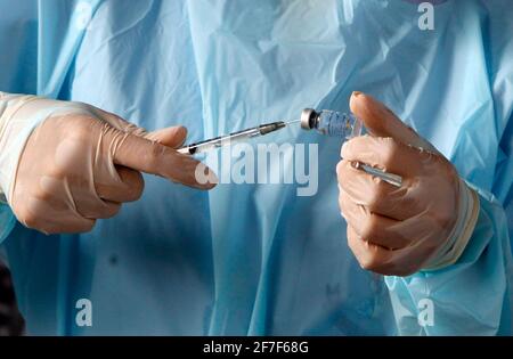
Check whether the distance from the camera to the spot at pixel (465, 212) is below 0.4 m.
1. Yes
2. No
2. No
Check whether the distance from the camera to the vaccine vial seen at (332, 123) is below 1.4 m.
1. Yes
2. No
1. Yes
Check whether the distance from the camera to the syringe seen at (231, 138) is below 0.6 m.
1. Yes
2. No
2. No
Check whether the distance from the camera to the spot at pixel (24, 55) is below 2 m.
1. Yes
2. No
1. Yes
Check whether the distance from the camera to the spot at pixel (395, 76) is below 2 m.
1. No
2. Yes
2. Yes
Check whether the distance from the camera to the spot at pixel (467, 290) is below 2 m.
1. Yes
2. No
1. Yes
